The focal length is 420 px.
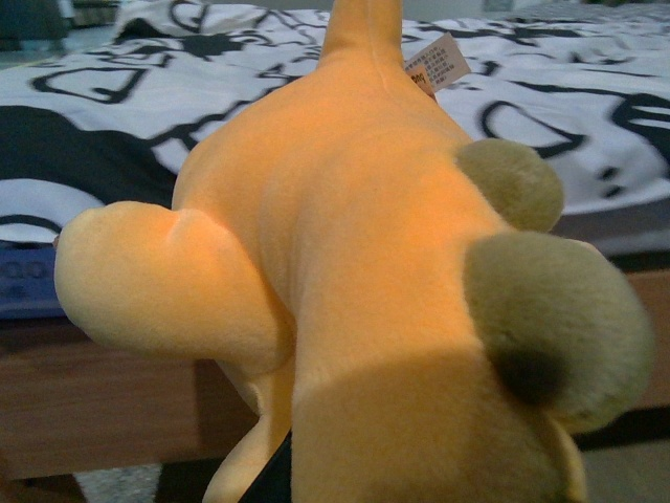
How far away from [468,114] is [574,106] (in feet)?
0.279

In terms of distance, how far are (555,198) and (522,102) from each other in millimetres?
252

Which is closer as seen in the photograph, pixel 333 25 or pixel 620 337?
pixel 620 337

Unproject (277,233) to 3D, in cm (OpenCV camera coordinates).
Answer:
(-1.3, -0.5, 9.7)

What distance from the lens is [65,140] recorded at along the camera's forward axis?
23.5 centimetres

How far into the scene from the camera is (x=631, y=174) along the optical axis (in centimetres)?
23.2

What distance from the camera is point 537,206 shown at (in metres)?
0.071

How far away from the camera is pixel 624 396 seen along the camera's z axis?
0.048 meters

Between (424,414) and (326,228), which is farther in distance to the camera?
(326,228)

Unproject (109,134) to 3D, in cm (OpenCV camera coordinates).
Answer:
(-13.1, -7.1, 24.1)

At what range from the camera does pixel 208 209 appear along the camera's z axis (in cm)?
11.7

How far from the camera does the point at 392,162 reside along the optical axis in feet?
0.250

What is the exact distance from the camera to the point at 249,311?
4.18 inches

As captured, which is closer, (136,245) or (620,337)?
(620,337)

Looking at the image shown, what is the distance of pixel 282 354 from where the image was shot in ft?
0.368

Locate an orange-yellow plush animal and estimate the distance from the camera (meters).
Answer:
(356,240), 0.068 meters

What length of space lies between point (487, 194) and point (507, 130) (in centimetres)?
20.3
